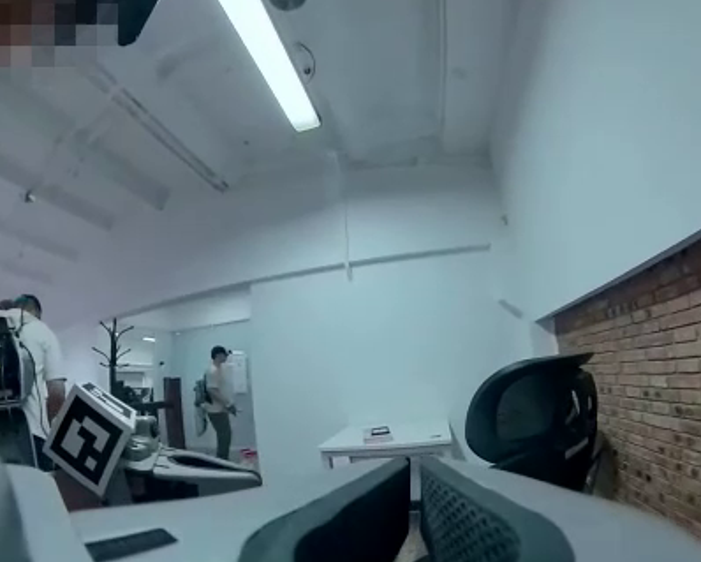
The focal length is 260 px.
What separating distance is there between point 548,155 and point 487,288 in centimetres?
112.9

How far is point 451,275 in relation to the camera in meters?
2.143

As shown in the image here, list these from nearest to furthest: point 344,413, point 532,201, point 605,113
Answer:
point 605,113, point 532,201, point 344,413

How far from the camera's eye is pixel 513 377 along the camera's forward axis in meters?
0.346

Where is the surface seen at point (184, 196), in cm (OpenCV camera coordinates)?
(-226.4, -117.3, 348.8)

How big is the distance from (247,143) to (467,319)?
2791mm

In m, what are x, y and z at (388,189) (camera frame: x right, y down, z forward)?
(0.341, -0.890, 2.548)

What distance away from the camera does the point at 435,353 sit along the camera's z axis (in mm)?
1987

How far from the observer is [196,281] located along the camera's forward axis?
2.944 meters

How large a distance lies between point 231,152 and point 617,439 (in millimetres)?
4010

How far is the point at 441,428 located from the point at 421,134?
2546mm

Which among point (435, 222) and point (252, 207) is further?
point (252, 207)

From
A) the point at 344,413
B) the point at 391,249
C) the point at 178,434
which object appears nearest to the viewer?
the point at 344,413

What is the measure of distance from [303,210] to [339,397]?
5.997 feet

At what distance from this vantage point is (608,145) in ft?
2.424

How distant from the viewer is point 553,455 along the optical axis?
294 millimetres

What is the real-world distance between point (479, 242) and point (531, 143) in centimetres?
91.2

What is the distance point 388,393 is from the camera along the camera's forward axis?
6.568ft

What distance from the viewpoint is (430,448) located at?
126.2 centimetres

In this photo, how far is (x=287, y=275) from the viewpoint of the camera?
8.539ft

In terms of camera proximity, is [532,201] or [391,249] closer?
[532,201]

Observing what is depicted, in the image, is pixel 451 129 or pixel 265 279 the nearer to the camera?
pixel 451 129

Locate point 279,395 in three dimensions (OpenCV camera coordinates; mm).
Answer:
(-675, 1005, 2289)
